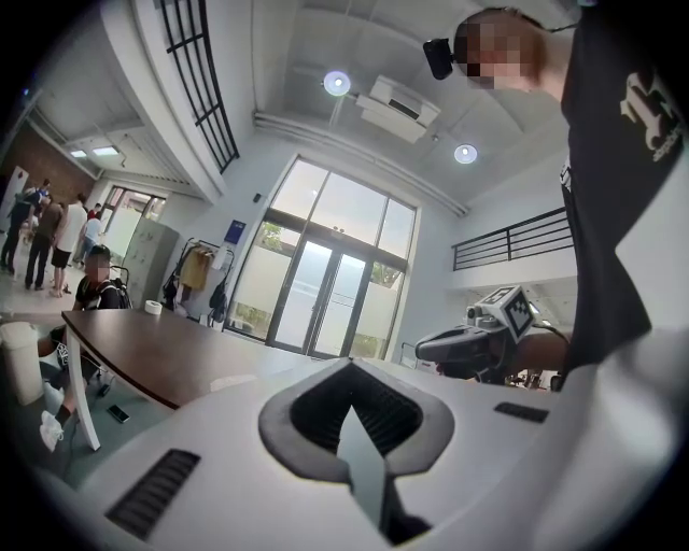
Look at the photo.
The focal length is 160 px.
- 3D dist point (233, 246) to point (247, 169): 1.91 m
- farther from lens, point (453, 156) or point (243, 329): point (453, 156)
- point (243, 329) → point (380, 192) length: 4.73 m
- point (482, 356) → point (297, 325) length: 3.32 m
